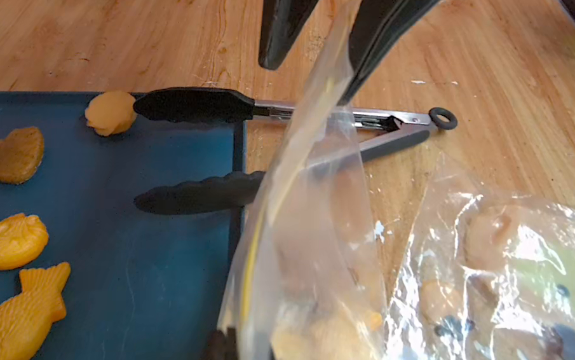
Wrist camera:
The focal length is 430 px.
<question>Now determine: the tabletop at (89, 20) or the tray at (143, 304), which is farther from the camera?</question>
<answer>tabletop</answer>
<question>how far away is pixel (187, 358) from the camera in this shot
Measure in cm. Number only.</question>
<answer>24.7</answer>
<question>I'd like the distance from the camera to pixel (424, 138). Measure in cm. Number only.</question>
<answer>35.3</answer>
<question>Between pixel (488, 303) and pixel (410, 152), which is nearer the lens?</question>
<answer>pixel (488, 303)</answer>
